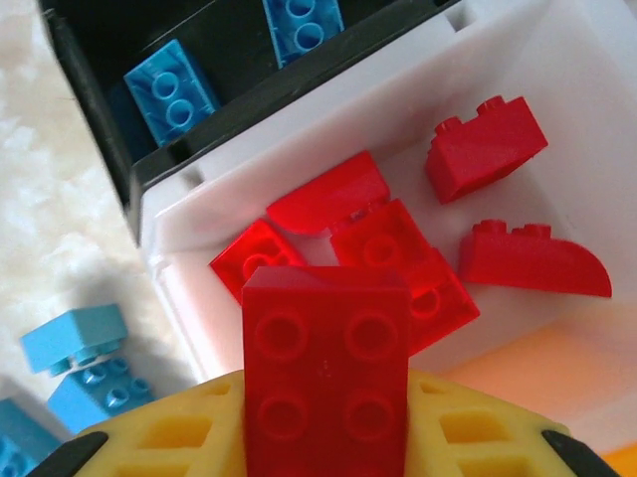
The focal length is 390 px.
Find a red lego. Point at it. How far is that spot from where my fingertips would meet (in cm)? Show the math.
Where the fingertips would meet: at (321, 390), depth ≈ 9.3 cm
Red lego: at (325, 328), depth ≈ 7.1 cm
Ahead = object depth - fingertip depth = 7.1 - 9.3 = -2.2 cm
Right of the fingertips ≈ 0.1 cm
Down from the fingertips ≈ -2.0 cm
Straight-line distance = √(ahead² + right² + down²) = √((-2.2)² + 0.1² + (-2.0)²) = 3.0 cm
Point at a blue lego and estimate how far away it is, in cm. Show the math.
Location: (85, 333)
Edges: (64, 313), (86, 364)
Span in pixels = √((86 - 64)² + (364 - 313)²) = 56 px
True span ≈ 2.6 cm
Depth = focal length × true span / span in pixels = 390 × 2.6 / 56 = 18.1 cm
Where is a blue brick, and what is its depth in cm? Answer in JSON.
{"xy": [103, 392], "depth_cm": 18.1}
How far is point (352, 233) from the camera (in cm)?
15.2
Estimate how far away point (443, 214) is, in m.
0.18
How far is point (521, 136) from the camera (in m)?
0.13
